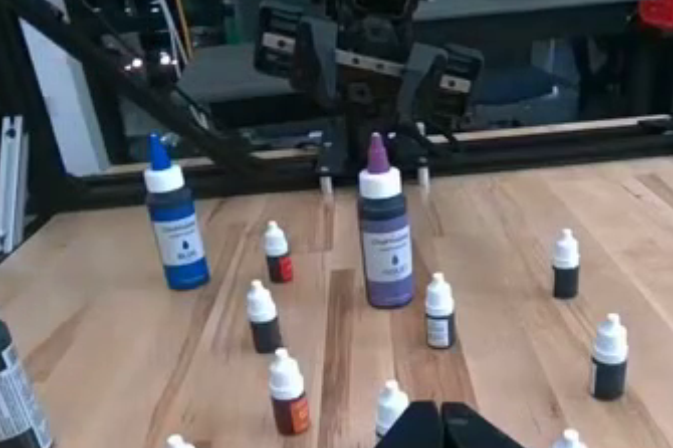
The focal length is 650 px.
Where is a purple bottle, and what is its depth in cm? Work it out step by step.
Pixel: (382, 203)
Opposite edges: (374, 133), (393, 307)
Apparent size = √((393 - 374)² + (307 - 133)²) = 175 px
Real size ≈ 12.0 cm
Depth = focal length · real size / apparent size = 650 · 12.0 / 175 = 44.6 cm
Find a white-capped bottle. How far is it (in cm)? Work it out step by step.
Pixel: (440, 304)
Opposite edges: (440, 274), (440, 348)
Apparent size = 348 - 274 = 74 px
Real size ≈ 4.7 cm
Depth = focal length · real size / apparent size = 650 · 4.7 / 74 = 41.3 cm
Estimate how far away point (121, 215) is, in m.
0.690
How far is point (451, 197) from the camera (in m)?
0.651
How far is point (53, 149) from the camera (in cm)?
71.2
